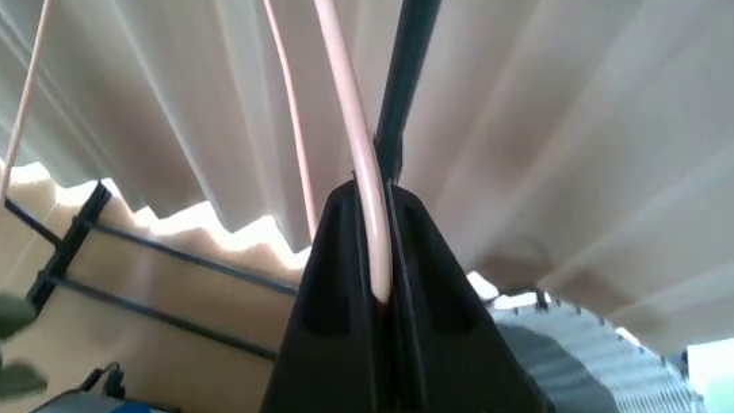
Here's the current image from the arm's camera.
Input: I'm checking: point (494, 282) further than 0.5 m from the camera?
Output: Yes.
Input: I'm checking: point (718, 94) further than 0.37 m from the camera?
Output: Yes.
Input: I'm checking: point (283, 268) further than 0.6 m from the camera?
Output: Yes.
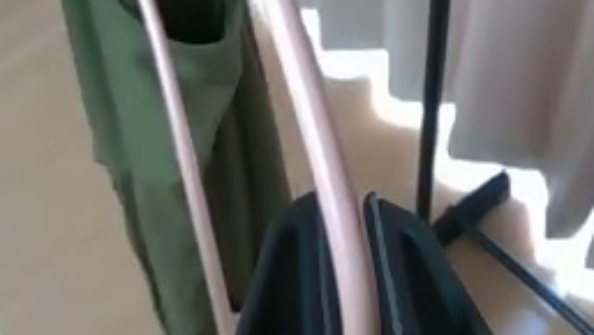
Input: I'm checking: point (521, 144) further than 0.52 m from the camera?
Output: Yes.
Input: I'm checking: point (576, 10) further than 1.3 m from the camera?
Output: No.
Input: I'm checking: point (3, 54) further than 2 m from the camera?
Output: No.
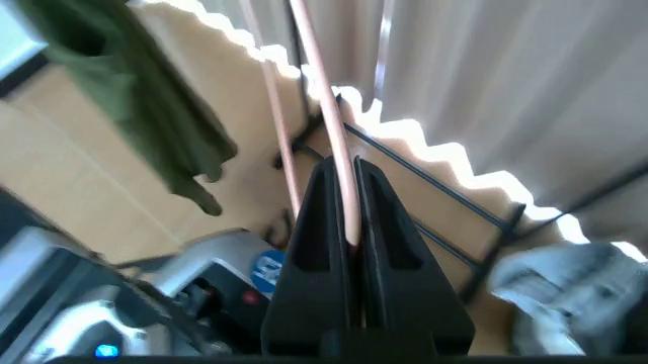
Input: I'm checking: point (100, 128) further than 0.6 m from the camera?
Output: Yes.
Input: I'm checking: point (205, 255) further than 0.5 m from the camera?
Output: Yes.
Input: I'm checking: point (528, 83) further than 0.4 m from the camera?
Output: Yes.
